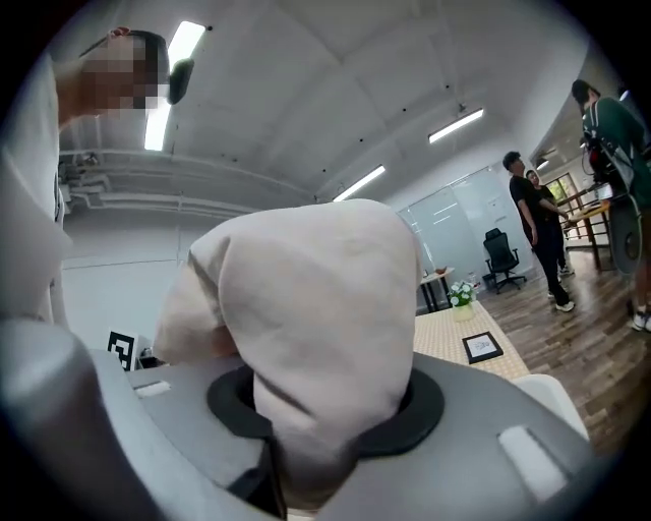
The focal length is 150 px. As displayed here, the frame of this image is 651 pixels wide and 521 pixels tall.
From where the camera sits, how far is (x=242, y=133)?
70.79 inches

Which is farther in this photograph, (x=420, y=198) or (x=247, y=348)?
(x=420, y=198)

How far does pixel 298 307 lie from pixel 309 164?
3.572 m

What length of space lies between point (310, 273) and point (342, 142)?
349.4 cm

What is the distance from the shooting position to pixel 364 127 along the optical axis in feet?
7.634

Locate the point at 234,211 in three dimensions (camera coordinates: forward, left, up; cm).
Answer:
(215.5, 144.7, 81.9)

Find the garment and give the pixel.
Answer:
(304, 314)

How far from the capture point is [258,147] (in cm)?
215.3

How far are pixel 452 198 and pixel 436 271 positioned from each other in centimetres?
165.9

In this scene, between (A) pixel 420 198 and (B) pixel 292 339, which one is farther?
(A) pixel 420 198

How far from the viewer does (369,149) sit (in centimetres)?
258.6

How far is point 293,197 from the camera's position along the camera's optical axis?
3.378 metres

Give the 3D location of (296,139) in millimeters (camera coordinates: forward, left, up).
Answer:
(2273, 521, 2182)

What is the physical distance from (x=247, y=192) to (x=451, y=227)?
433.6 cm

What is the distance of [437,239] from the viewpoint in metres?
2.820

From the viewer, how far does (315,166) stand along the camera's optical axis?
9.960 ft

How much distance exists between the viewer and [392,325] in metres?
0.069

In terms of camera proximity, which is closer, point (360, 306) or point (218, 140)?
point (360, 306)
